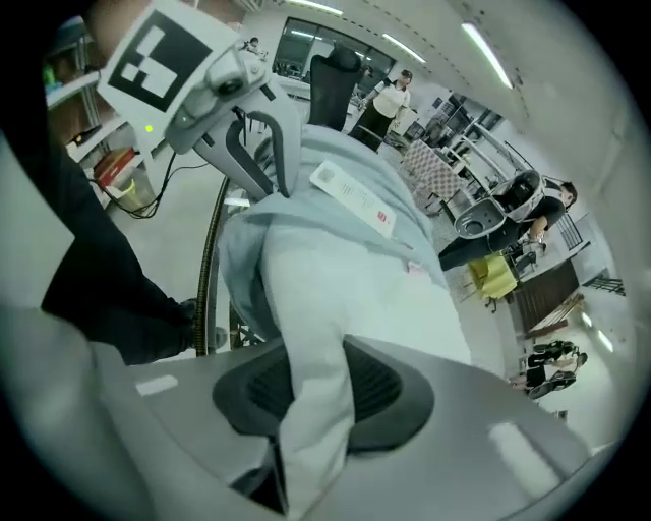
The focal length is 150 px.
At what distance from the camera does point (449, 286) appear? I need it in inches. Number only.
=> 62.7
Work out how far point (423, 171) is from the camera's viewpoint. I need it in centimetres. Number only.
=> 180.9
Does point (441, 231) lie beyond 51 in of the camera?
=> yes
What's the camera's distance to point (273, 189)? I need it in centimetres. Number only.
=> 15.7
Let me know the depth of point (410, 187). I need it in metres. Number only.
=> 2.479
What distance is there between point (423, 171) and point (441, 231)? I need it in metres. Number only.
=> 1.043
